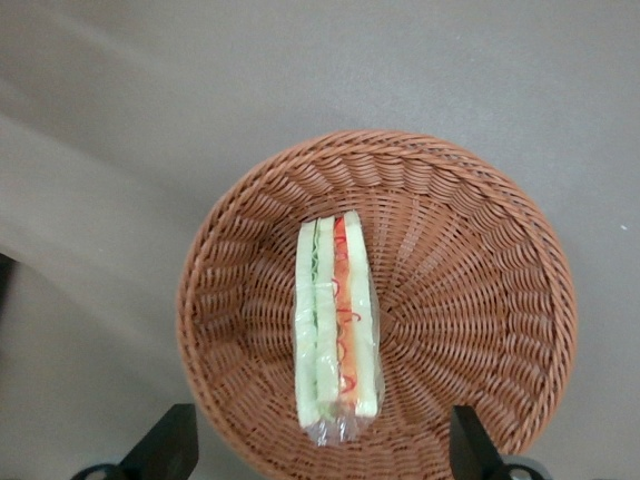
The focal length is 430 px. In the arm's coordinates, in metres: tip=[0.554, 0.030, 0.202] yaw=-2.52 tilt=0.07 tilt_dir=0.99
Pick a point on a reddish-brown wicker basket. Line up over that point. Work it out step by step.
Reddish-brown wicker basket: at (471, 270)
Where the gripper would land: (350, 323)
Error right in the picture ≈ 0.089 m
Error up in the picture ≈ 0.018 m
Picture right, in the arm's axes = (cos(yaw), sin(yaw)) = (cos(-2.52), sin(-2.52)) = (-0.813, -0.582)
Picture up, in the arm's axes = (-sin(yaw), cos(yaw)) = (0.582, -0.813)
Move = error right · picture right + error up · picture up = 0.089 · (-0.813, -0.582) + 0.018 · (0.582, -0.813) = (-0.062, -0.066) m
Goal = tip + move = (0.554, 0.030) + (-0.062, -0.066) = (0.492, -0.036) m
Distance to move = √((-0.062)² + (-0.066)²) = 0.091 m
Lined up before moving (within 0.02 m)? 0.091 ≥ 0.02, so no
